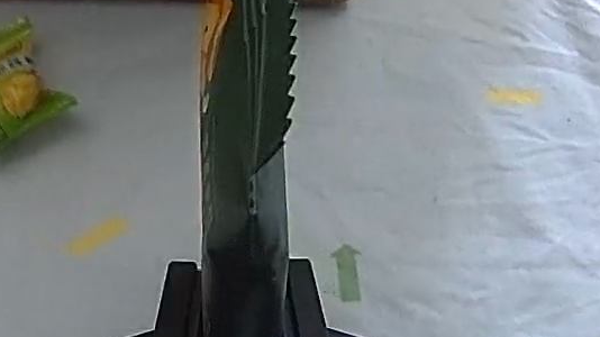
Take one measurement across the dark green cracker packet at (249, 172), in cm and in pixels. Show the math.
True span ≈ 1.1 cm
Opposite edges: (201, 171), (284, 174)
Span in pixels = sqrt((284 - 201)^2 + (174 - 171)^2) = 83 px
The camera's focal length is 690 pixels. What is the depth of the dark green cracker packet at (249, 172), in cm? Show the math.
Depth = focal length * true span / span in pixels = 690 * 1.1 / 83 = 9.1 cm
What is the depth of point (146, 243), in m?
0.168
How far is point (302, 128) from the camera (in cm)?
18.6
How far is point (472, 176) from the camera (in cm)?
17.0
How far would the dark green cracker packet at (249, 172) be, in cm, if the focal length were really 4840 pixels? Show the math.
Depth = focal length * true span / span in pixels = 4840 * 1.1 / 83 = 64.1 cm
